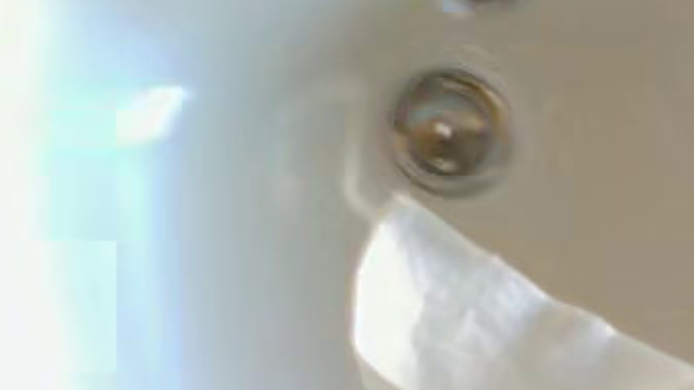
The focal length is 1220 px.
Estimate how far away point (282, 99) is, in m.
0.520
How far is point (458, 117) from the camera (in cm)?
51.7
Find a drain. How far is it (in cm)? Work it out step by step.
Position in the image: (448, 117)
Edge pixels: (452, 70), (452, 195)
Size in the image = 195 - 70 = 125 px
Actual size: about 5.3 cm
Depth = focal length * actual size / size in the image = 1220 * 5.3 / 125 = 51.7 cm
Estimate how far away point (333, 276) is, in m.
0.511
